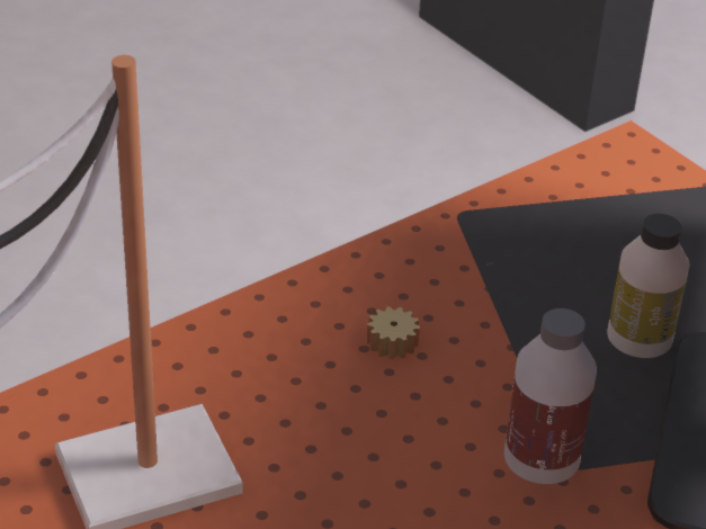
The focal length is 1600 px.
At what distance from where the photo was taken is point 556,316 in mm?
1121

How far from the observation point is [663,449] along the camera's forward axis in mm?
1197

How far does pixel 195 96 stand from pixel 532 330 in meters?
1.630

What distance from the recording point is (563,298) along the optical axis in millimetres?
1345

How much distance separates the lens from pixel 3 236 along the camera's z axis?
0.988 meters

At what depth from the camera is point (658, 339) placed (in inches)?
50.38

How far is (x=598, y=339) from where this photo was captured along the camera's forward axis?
1.306 metres

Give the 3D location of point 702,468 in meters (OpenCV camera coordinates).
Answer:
(0.260, 0.152, 1.183)

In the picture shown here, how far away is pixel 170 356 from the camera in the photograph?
1272 millimetres

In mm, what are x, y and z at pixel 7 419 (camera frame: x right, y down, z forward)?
(-260, 117, 1211)

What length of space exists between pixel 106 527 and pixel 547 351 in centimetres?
33.2

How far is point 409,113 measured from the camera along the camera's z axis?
2.830 metres

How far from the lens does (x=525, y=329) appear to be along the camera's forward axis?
131.3cm

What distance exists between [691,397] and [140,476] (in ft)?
1.410

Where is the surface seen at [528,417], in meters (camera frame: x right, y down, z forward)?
(0.126, 0.110, 1.144)
